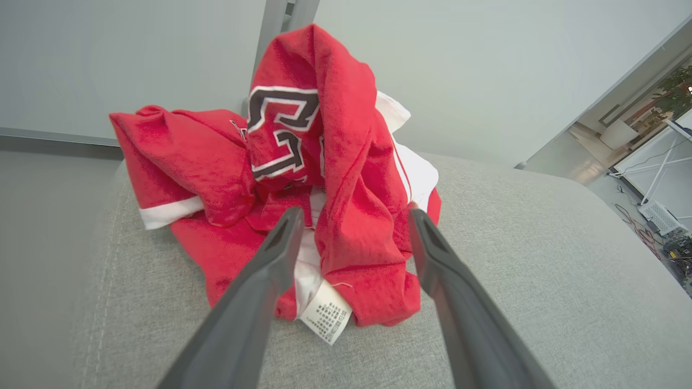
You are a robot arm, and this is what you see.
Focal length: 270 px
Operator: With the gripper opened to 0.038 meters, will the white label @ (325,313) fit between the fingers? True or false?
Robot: True.
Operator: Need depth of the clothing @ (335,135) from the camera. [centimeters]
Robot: 12.0 centimeters.
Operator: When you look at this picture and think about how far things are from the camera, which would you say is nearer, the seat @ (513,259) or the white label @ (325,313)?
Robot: The white label.
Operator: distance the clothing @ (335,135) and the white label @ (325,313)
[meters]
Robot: 0.104 meters.
